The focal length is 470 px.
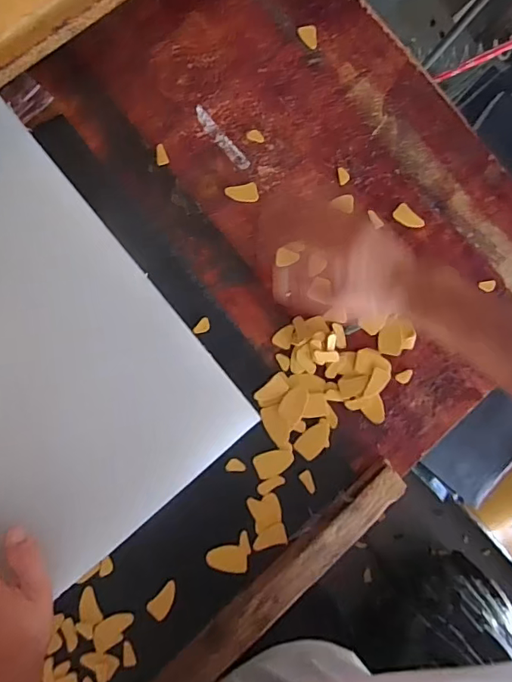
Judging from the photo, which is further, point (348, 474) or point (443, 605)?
point (443, 605)

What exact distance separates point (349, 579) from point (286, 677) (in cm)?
100.0

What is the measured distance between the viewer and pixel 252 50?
52.4 centimetres

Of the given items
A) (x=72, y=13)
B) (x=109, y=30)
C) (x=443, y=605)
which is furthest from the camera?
(x=443, y=605)

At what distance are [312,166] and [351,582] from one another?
4.357 feet

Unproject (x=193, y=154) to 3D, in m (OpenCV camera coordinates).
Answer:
(-0.073, -0.218, 0.511)

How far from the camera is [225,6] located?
519 mm

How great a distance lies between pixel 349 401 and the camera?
1.805 feet

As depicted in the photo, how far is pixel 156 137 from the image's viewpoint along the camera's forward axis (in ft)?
1.65

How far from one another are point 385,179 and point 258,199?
0.16 meters

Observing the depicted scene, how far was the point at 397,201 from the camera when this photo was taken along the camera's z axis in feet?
1.86

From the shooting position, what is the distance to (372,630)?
148.0cm

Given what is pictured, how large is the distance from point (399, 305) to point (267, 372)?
15.6cm

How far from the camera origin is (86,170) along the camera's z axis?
0.47 m

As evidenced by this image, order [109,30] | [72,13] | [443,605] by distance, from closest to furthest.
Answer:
[72,13]
[109,30]
[443,605]

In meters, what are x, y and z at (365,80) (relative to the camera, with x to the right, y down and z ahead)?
(0.133, -0.323, 0.555)

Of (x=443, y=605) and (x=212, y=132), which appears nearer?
(x=212, y=132)

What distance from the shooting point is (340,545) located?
523mm

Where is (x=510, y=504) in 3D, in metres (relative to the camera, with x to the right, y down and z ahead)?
(0.653, 0.409, 1.384)

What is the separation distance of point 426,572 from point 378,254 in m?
1.24

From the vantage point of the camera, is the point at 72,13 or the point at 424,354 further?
the point at 424,354

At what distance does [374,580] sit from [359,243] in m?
1.34

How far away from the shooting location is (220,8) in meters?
0.52
